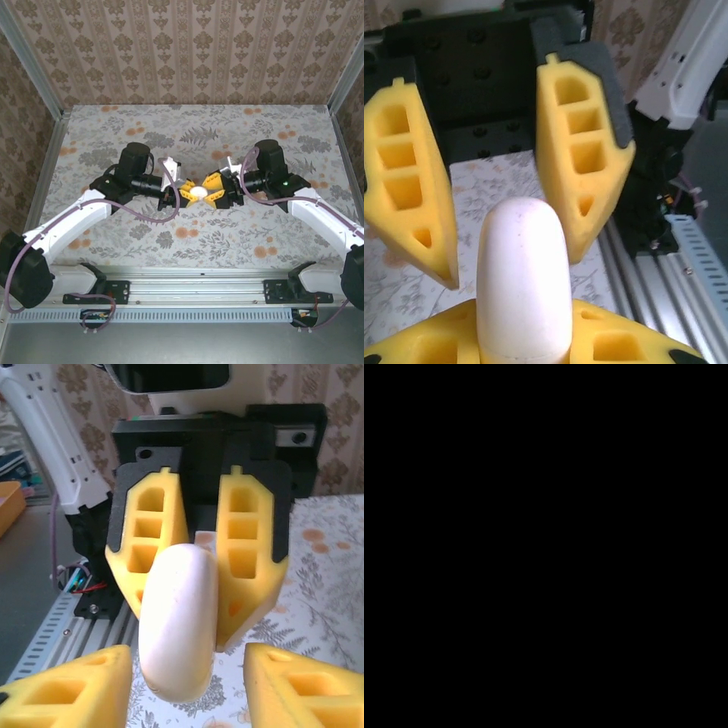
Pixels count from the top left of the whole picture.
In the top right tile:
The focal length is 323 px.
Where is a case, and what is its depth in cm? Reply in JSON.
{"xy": [524, 281], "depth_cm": 6.1}
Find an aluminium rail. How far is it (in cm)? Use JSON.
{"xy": [681, 273], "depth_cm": 40.0}
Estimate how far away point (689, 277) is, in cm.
39.6
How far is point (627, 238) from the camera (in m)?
0.428
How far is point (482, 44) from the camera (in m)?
0.119
